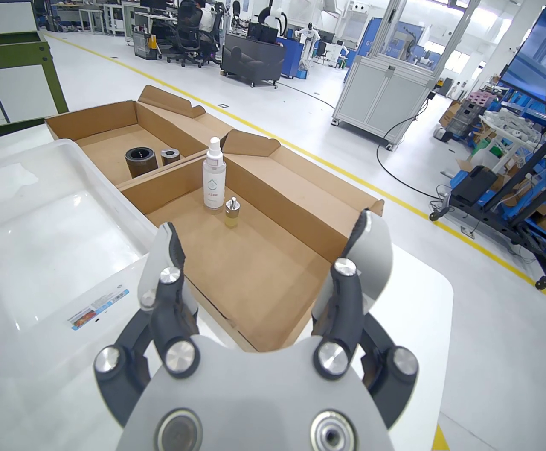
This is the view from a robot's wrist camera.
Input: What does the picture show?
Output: A two-fingered gripper is held over a white table with open cardboard boxes holding a few small items and a translucent plastic tray, in a large workshop-like room.
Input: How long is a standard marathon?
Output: A standard marathon is about 42.2 kilometres long.
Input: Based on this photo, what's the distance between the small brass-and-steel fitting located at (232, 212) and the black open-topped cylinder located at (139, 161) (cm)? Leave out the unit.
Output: 19.2
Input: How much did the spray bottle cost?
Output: The photo can't tell me what the bottle cost.
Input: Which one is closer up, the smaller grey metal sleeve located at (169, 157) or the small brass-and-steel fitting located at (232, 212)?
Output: small brass-and-steel fitting
